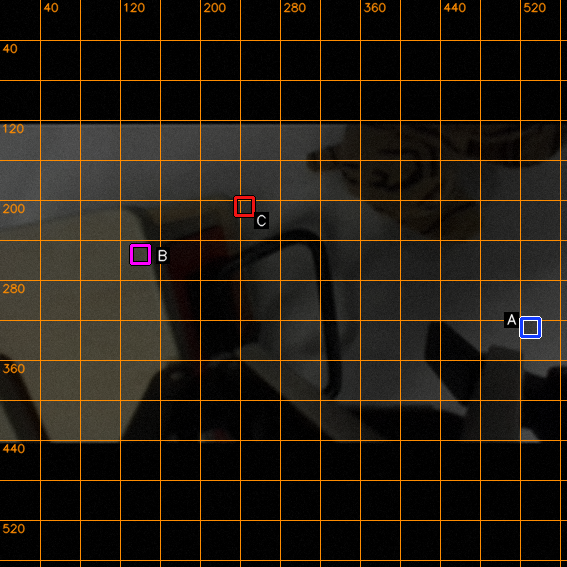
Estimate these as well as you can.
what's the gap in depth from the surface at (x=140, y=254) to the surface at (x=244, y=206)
9.5 centimetres.
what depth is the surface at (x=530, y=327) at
19.6 centimetres.
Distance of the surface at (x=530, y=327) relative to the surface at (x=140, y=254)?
22.9 centimetres.
